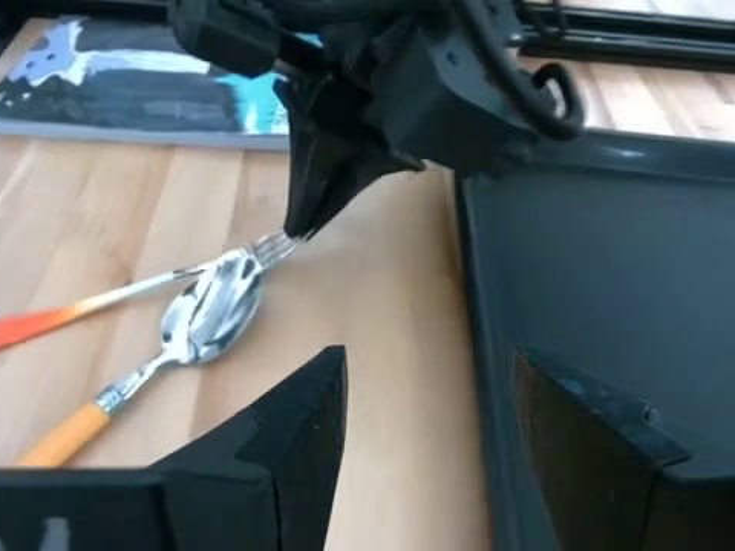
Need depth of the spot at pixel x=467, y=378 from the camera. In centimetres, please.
Roughly 25.4cm.
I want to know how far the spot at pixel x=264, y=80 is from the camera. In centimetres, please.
The spot at pixel x=264, y=80 sits about 38.6cm away.
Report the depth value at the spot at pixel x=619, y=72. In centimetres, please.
About 45.9cm from the camera.
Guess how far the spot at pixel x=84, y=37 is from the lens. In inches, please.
About 15.9in.
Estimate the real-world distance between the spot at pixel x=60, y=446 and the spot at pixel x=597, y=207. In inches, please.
Just about 13.4in.
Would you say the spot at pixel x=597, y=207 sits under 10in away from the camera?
no
